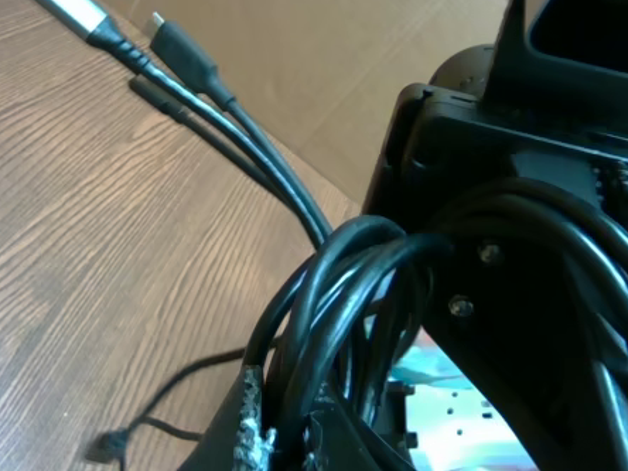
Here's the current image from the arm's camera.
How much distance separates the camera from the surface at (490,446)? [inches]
approx. 15.4 in
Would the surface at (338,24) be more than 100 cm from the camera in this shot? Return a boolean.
false
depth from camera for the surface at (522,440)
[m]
approx. 0.106 m
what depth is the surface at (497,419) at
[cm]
approx. 39.1 cm
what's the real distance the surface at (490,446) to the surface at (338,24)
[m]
approx. 0.640 m
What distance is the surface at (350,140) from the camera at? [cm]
approx. 86.9 cm
